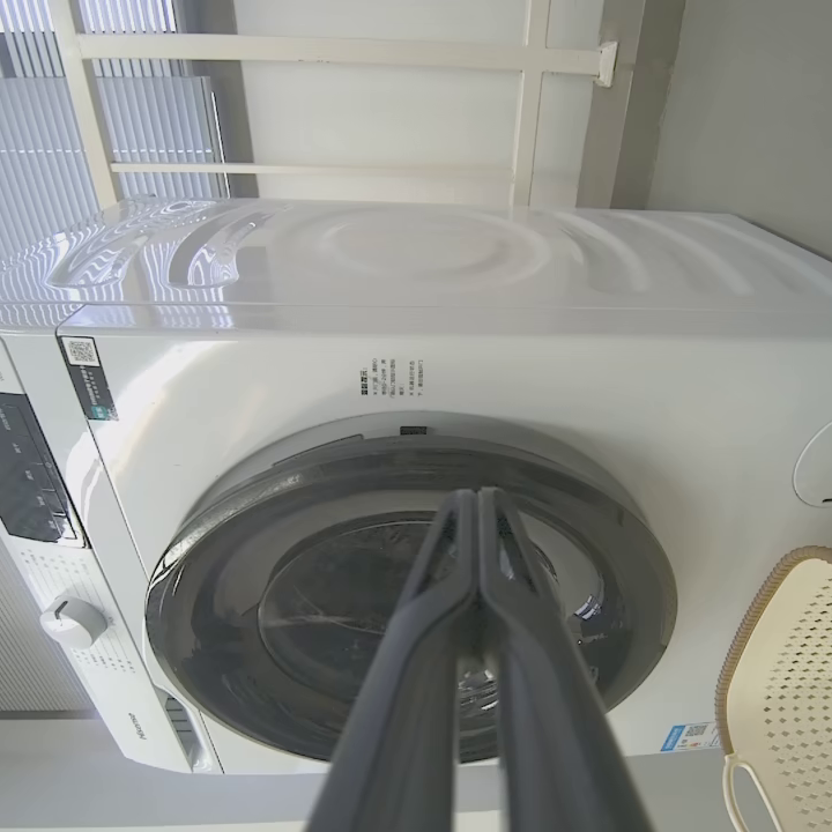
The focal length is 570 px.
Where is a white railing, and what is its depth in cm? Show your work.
Location: (529, 59)
Opposite edges: (72, 103), (540, 103)
Size in pixels = 540 - 72 = 468 px
Real size ≈ 73.9 cm
Distance = focal length · real size / size in pixels = 570 · 73.9 / 468 = 90.0 cm
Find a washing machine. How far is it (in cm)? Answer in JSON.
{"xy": [242, 371], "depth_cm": 37.6}
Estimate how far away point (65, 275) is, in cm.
40.1
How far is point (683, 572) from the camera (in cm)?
53.5
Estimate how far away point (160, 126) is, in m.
0.96
